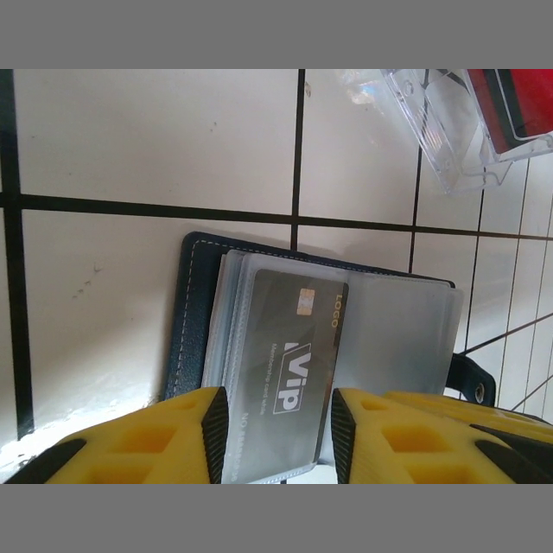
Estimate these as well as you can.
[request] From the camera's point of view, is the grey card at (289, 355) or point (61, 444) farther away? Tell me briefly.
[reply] Probably the grey card at (289, 355).
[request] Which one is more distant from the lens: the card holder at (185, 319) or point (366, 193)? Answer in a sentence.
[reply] Point (366, 193) sits farther back.
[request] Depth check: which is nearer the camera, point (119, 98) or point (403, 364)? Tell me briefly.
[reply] Looks like point (119, 98).
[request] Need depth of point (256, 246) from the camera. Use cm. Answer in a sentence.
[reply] The depth is 13.7 centimeters.
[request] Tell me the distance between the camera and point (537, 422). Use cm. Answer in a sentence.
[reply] The camera is 13.1 centimeters from point (537, 422).
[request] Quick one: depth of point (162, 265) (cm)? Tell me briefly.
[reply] 11.6 centimeters, roughly.
